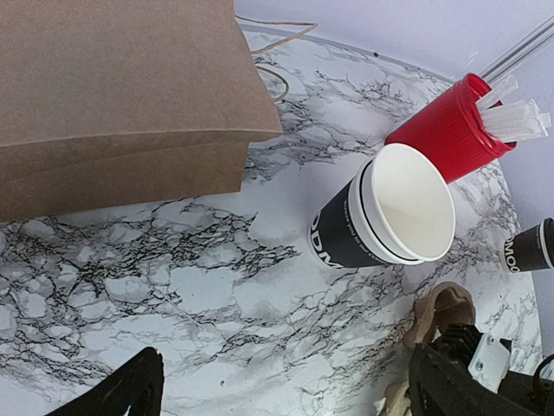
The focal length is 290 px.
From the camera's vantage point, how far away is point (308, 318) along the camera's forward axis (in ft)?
0.89

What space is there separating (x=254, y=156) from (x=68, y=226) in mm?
198

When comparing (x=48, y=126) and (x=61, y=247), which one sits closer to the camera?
(x=48, y=126)

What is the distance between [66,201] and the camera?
0.657 ft

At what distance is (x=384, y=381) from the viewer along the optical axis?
276 mm

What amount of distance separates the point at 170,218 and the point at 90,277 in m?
0.09

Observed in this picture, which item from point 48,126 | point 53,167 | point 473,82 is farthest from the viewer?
point 473,82

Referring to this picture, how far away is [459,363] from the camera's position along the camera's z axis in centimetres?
16.8

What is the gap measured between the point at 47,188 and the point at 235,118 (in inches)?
6.27

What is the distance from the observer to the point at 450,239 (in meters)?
0.20

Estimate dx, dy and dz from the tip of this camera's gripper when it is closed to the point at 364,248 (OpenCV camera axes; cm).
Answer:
(6.0, -2.8, 11.7)

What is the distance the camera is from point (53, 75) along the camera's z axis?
133 millimetres

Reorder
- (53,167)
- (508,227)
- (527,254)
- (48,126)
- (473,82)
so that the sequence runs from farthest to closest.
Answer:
(508,227) → (527,254) → (473,82) → (53,167) → (48,126)

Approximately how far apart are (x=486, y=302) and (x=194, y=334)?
0.43m

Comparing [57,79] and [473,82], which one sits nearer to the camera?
[57,79]

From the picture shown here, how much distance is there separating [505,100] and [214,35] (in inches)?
28.51

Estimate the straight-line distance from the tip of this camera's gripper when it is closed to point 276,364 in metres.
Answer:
0.17

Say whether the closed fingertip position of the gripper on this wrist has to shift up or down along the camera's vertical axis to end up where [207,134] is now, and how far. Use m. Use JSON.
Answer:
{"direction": "up", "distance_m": 0.100}

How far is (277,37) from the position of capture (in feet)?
1.26

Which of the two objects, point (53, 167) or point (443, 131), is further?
point (443, 131)

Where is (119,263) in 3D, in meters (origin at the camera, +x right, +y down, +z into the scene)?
(-0.140, 0.043, 0.222)

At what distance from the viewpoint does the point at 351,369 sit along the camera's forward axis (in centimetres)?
26.8

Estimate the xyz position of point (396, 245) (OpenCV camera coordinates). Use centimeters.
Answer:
(7.4, 2.1, 17.9)

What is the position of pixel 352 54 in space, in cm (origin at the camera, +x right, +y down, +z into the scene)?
(12.0, -27.1, 43.8)

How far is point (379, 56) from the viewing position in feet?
1.62

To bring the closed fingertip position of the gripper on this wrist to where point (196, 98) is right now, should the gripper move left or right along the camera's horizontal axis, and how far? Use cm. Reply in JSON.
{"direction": "left", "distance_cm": 5.4}

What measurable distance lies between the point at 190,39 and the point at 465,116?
0.27 m
